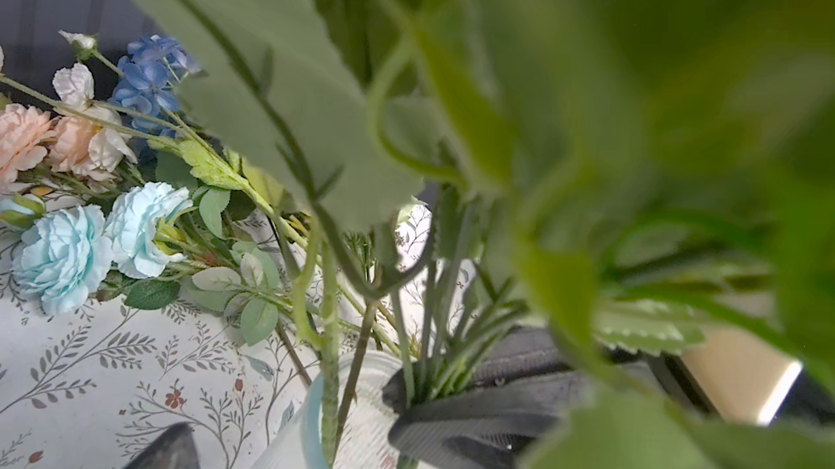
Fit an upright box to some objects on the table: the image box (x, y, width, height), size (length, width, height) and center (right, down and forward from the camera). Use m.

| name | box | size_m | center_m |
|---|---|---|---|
| light blue artificial flower | [12, 205, 101, 111] | [0.052, 0.048, 0.060] | [-0.260, 0.022, 0.321] |
| light blue artificial flower | [105, 182, 85, 97] | [0.058, 0.051, 0.070] | [-0.230, 0.002, 0.368] |

